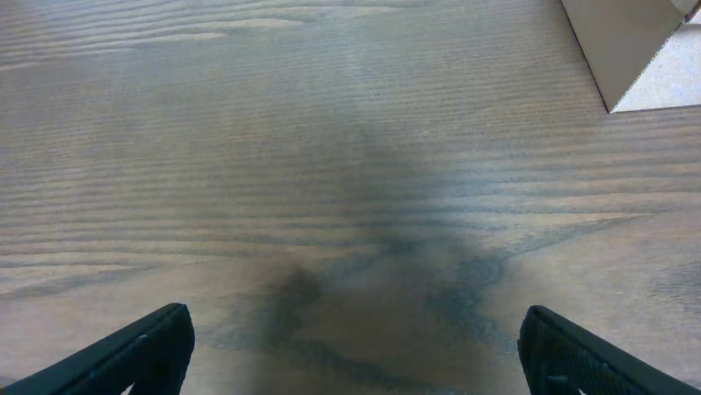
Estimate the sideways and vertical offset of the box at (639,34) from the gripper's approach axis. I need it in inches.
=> right 5.6 inches / up 2.7 inches
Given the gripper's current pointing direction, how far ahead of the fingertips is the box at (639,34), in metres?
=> roughly 0.122 metres
